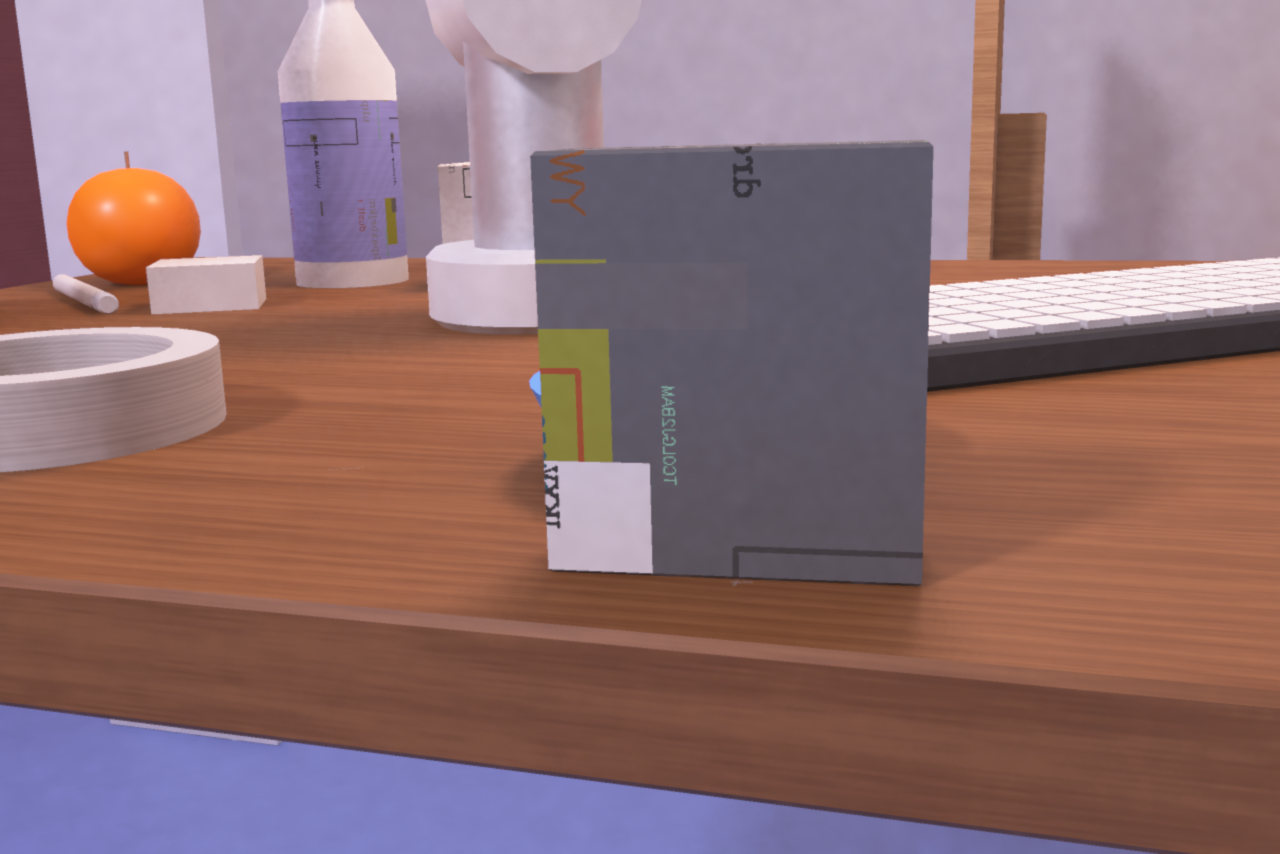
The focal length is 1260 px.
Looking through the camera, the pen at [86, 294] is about 0.67m away.
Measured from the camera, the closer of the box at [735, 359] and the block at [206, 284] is the box.
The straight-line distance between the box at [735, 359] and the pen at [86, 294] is 0.54m.
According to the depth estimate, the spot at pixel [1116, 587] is 0.24m from the camera.
